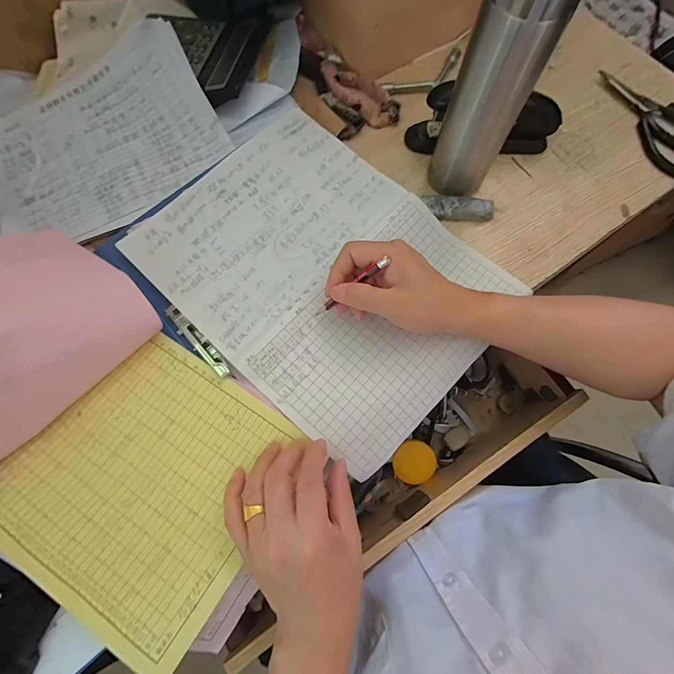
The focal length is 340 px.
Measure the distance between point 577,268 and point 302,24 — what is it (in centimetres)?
122.5

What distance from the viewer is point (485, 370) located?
0.44 m

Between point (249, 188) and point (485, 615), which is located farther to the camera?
point (249, 188)

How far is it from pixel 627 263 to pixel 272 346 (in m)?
1.41

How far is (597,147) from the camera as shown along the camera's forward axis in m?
0.41

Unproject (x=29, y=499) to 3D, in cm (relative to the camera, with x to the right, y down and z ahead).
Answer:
(-24.6, 13.0, 27.1)

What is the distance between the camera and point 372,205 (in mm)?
367

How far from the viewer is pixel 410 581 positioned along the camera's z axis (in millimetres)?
288

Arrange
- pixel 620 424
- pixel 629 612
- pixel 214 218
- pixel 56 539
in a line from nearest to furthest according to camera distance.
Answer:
pixel 629 612 → pixel 56 539 → pixel 214 218 → pixel 620 424

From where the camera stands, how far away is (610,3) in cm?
84.9

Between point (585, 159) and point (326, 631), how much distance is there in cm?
54.1

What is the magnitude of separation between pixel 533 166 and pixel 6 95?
2.146ft

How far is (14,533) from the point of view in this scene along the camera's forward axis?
25.8 cm

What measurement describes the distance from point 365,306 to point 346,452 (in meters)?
0.14

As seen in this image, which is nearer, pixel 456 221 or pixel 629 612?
pixel 629 612

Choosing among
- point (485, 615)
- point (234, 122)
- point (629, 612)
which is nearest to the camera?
point (629, 612)

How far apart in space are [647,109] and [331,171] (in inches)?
15.93

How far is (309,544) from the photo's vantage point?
0.23 m

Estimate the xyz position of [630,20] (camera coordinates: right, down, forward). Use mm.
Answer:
(719, -777, 831)

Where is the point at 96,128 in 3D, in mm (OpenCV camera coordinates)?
(-280, -243, 394)

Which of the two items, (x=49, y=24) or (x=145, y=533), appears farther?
(x=49, y=24)

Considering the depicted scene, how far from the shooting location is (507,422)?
0.45 meters

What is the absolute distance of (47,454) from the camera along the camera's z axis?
0.947 ft
